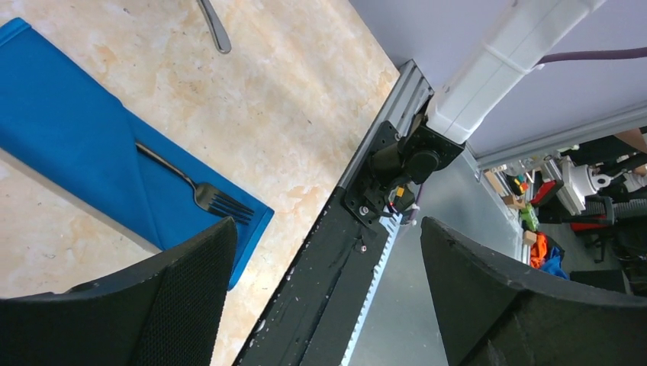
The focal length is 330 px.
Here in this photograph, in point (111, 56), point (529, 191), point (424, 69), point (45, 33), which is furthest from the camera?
point (529, 191)

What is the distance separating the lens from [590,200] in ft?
4.90

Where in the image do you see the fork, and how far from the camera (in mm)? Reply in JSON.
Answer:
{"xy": [200, 193], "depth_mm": 319}

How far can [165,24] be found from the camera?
1.145 ft

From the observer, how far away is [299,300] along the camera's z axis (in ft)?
1.23

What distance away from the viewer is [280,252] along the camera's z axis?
14.76 inches

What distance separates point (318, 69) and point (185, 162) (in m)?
0.27

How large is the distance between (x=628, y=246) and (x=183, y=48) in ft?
20.48

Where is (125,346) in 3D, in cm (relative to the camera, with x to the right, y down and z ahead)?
(-4.3, 3.4, 6.8)

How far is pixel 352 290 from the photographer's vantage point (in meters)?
0.42

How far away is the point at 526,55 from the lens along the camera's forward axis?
299 millimetres

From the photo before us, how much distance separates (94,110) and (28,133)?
4.6 cm

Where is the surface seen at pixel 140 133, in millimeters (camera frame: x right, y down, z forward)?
(-168, -44, 290)

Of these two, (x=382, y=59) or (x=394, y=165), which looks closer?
(x=394, y=165)

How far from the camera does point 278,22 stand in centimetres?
46.4

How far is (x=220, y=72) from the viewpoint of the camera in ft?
1.25

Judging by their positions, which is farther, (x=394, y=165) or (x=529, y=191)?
(x=529, y=191)

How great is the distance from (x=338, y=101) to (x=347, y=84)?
46 mm

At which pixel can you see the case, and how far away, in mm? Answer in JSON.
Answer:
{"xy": [69, 146], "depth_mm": 248}
